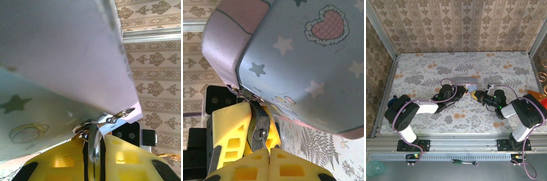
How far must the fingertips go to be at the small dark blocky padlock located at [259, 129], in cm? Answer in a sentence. The small dark blocky padlock located at [259, 129] is located 2.7 centimeters from the end effector's fingertips.
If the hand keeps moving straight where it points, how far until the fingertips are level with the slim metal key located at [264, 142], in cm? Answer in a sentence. The approach depth from the fingertips to the slim metal key located at [264, 142] is about 2.7 centimeters.
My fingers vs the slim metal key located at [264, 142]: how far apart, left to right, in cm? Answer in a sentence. Compared with the fingertips, the slim metal key located at [264, 142] sits off to the side by 0.3 centimeters to the left.
